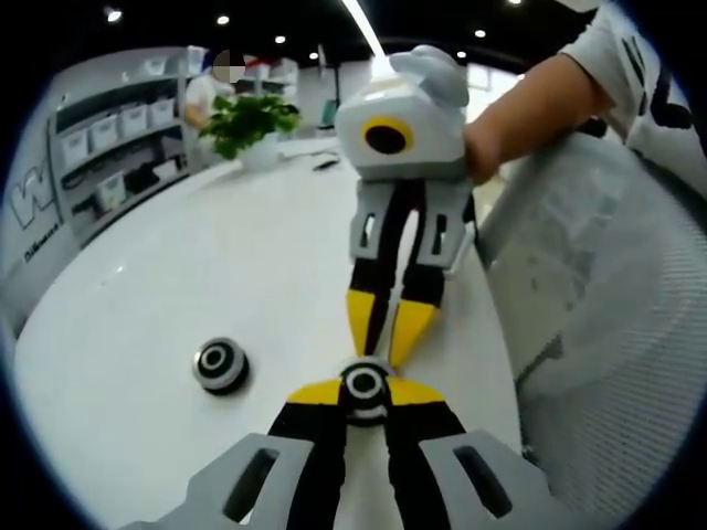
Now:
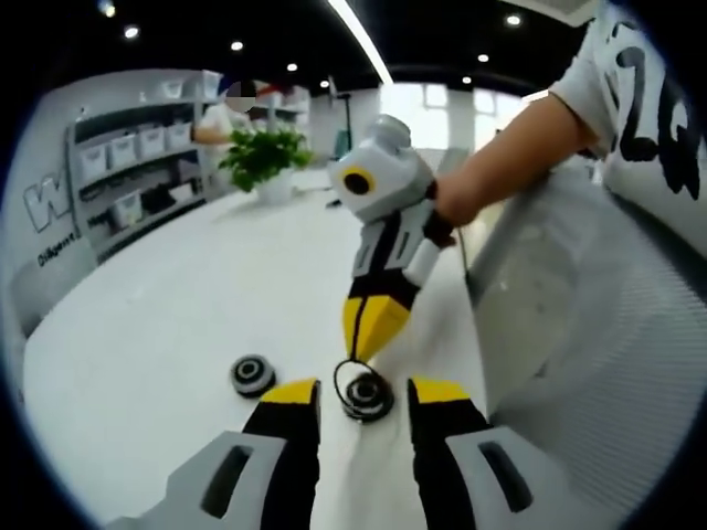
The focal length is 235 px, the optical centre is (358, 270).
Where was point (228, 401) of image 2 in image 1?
[194, 397]
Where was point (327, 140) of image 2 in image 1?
[314, 111]
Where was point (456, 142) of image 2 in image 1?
hidden
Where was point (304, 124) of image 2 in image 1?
[291, 95]
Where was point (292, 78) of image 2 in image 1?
[280, 51]
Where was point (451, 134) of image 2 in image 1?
hidden
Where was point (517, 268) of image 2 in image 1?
[535, 233]
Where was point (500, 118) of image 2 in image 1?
[495, 94]
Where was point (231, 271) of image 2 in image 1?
[207, 240]
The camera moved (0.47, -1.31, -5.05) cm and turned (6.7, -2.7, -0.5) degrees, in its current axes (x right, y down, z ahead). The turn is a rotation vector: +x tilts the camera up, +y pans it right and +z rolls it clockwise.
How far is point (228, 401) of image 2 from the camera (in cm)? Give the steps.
In image 1: (194, 397)
Lens distortion: too large to triangulate
Depth ≈ 16.5 cm
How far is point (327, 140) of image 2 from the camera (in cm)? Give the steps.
In image 1: (314, 111)
Lens distortion: too large to triangulate
Depth ≈ 431.1 cm
